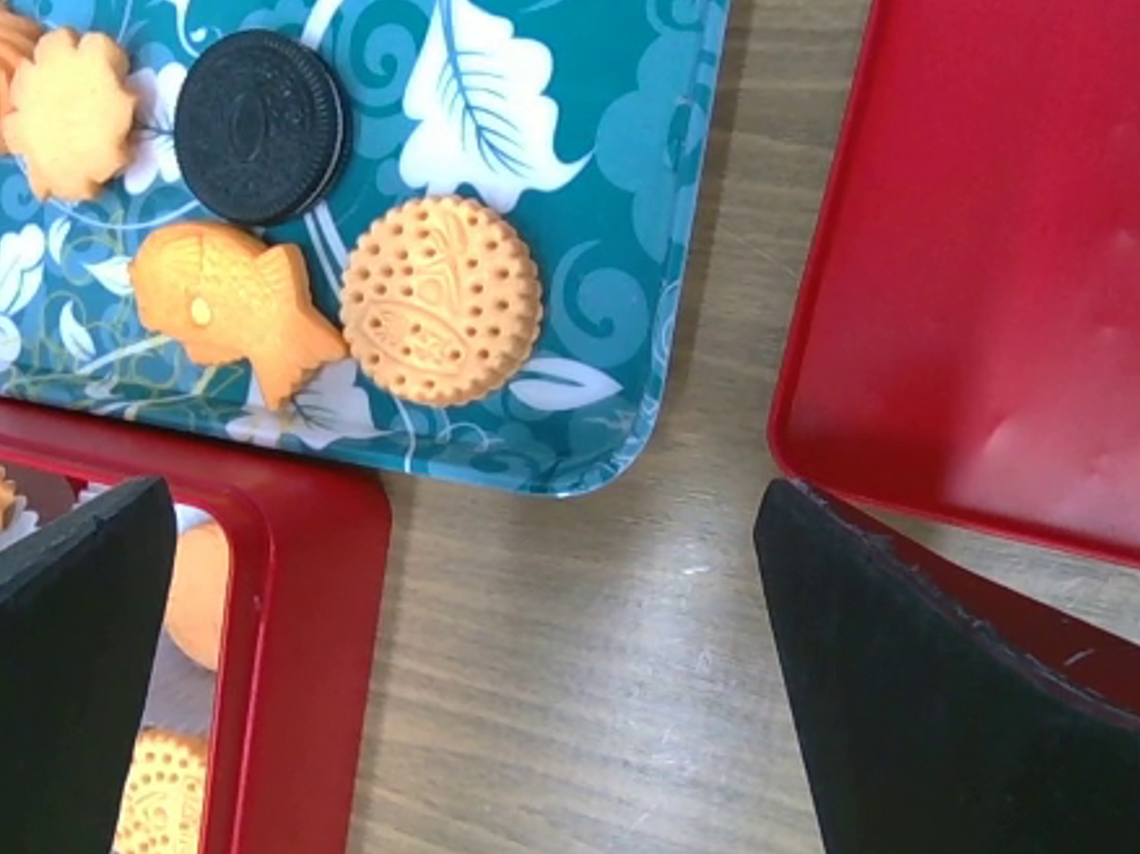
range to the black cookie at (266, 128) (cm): 24.3
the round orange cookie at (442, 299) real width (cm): 4.7
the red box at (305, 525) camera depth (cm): 22.1
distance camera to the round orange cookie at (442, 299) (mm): 231
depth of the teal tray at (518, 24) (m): 0.231
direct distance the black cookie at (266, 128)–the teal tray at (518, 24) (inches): 2.5
